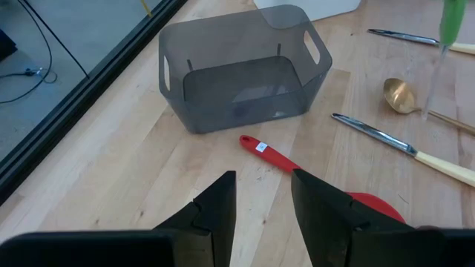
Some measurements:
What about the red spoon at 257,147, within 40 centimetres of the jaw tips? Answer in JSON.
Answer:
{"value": true}
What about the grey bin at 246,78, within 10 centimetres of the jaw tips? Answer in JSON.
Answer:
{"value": false}
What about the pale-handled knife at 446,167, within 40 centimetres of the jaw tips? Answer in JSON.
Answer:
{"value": true}
